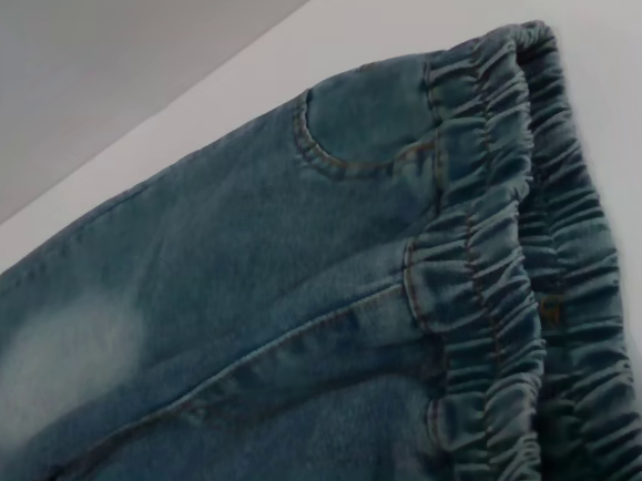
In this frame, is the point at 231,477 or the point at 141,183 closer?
the point at 231,477

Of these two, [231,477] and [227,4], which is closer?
[231,477]

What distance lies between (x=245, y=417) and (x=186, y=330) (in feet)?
0.318

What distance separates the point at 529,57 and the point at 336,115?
0.113 m

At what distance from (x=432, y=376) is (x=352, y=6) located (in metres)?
0.270

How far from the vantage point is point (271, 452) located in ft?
1.075

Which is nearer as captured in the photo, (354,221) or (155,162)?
(354,221)

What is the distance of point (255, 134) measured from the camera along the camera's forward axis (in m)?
0.443

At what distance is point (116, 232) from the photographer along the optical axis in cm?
52.4

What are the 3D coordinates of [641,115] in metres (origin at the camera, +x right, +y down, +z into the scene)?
(0.134, -0.052, 0.285)

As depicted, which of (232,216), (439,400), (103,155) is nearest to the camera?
(439,400)

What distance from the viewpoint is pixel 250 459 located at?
336mm

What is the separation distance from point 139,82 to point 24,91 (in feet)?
0.274

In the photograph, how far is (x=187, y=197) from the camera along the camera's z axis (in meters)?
0.474

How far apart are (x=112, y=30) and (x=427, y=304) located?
0.317 metres

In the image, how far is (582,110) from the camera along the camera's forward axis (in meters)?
0.305

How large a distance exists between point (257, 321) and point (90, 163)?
13.97 inches

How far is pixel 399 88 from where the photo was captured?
0.361 m

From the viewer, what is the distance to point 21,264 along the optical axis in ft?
2.019

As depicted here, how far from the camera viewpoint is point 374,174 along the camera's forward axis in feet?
1.181

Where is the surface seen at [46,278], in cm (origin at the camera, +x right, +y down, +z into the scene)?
(-23.5, 3.3, 57.6)

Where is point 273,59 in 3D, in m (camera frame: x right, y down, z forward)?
(-0.034, -0.130, 0.483)

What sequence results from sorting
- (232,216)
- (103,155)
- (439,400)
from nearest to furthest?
(439,400) → (232,216) → (103,155)
